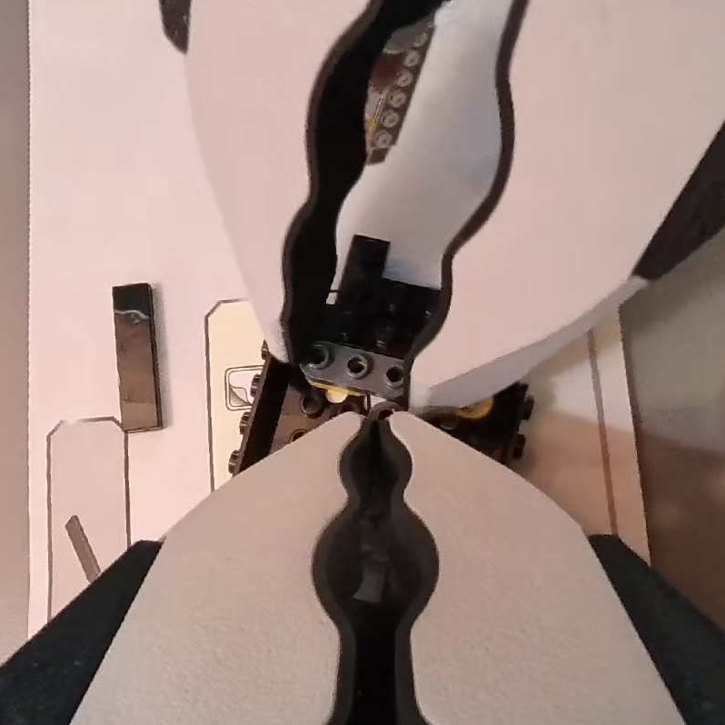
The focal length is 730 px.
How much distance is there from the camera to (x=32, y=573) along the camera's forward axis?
151 mm

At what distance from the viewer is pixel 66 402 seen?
162 mm

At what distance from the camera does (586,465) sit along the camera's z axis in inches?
5.84

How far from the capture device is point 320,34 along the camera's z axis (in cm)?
10.1

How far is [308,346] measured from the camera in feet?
0.484

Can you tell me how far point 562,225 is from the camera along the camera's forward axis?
101 millimetres

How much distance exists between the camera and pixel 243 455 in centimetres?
14.4
